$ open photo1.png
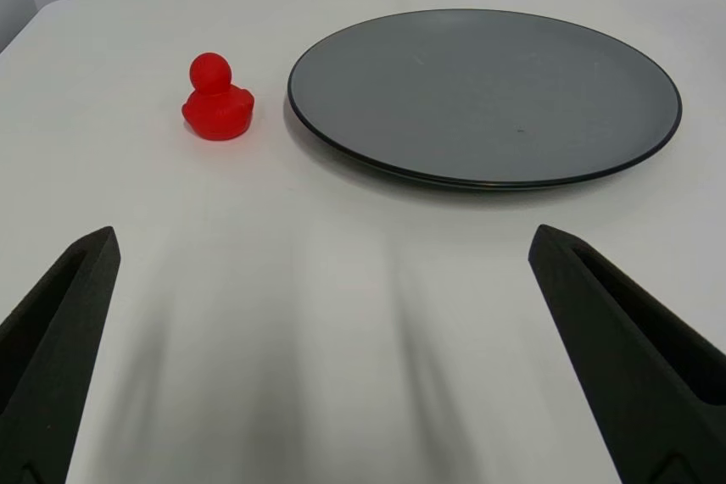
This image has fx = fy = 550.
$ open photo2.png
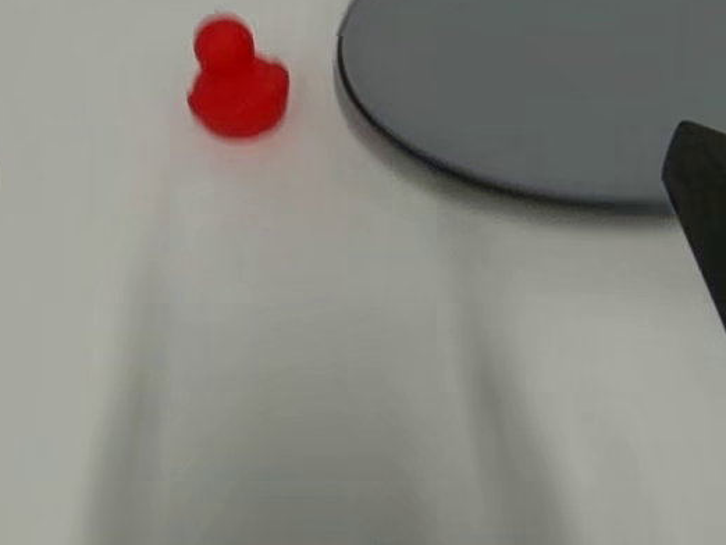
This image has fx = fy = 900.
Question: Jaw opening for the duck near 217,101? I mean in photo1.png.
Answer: approximately 0.04 m

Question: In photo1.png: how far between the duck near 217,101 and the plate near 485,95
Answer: approximately 0.17 m

